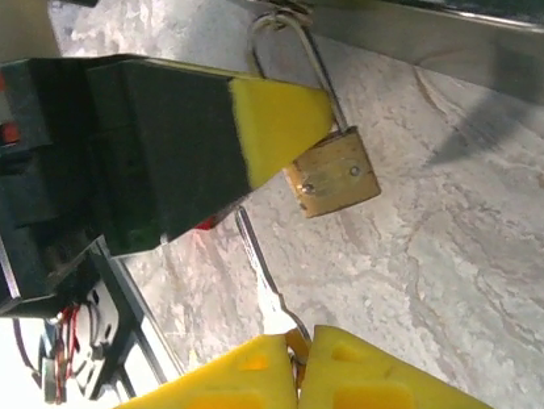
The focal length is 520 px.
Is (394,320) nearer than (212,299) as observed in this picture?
Yes

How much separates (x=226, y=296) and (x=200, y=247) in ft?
0.12

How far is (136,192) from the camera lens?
0.15 m

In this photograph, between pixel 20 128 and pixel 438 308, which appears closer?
pixel 20 128

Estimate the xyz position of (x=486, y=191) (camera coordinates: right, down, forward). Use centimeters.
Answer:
(6.9, -0.4, 16.1)

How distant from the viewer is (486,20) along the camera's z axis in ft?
0.25

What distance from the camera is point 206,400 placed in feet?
0.24

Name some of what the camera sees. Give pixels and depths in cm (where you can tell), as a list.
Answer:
- key (259, 271)
- padlock (334, 174): 16.6 cm

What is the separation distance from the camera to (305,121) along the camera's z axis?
0.516ft

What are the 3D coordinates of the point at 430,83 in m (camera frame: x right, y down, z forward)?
(0.059, -0.045, 0.185)

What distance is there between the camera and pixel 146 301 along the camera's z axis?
32.6 centimetres

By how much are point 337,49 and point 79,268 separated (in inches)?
10.25

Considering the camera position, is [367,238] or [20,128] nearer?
[20,128]

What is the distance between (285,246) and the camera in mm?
232

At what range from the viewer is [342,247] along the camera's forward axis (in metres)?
0.21

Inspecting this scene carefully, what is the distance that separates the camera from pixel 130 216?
15.1 cm

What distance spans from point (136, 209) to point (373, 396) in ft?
0.32

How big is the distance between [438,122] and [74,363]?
1.019 ft
